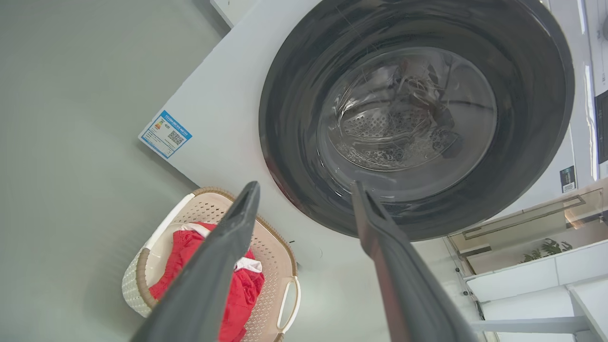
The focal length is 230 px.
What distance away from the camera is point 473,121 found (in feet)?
1.216

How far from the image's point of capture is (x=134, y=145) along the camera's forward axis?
509 millimetres

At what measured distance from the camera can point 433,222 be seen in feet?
1.578

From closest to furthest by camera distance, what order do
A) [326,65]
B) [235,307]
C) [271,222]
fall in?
[326,65]
[235,307]
[271,222]

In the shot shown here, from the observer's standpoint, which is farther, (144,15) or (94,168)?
(144,15)

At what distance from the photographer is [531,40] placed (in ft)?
0.825

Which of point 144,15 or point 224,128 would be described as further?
point 144,15

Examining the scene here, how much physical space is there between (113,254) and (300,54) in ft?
1.502

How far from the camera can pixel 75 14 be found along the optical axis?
50.8cm

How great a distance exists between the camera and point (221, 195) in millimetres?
449

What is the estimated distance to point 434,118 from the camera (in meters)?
0.402

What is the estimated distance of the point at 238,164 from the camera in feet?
1.591

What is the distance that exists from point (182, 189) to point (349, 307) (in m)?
0.770

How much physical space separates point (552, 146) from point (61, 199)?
2.553ft

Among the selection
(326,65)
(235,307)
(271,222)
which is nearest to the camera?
(326,65)

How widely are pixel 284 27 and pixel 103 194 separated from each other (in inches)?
17.27

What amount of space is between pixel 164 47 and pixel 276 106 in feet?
1.953

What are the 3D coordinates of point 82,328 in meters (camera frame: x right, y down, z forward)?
(-0.333, 0.217, 0.324)

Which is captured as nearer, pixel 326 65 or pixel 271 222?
pixel 326 65

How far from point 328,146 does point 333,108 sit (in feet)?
0.231

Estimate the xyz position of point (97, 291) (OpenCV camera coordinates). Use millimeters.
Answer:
(-337, 176, 359)

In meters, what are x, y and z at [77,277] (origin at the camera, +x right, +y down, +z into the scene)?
(-0.360, 0.148, 0.347)

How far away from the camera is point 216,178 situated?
0.522 m
